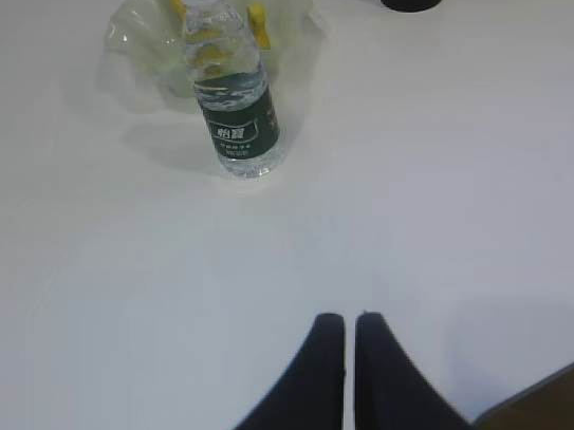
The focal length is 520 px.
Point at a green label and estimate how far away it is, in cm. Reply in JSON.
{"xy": [245, 132], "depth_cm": 42.8}
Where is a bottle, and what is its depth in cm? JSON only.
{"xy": [226, 73], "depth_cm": 38.8}
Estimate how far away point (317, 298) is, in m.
0.390
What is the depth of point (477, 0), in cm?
63.0
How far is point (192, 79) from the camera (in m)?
0.399
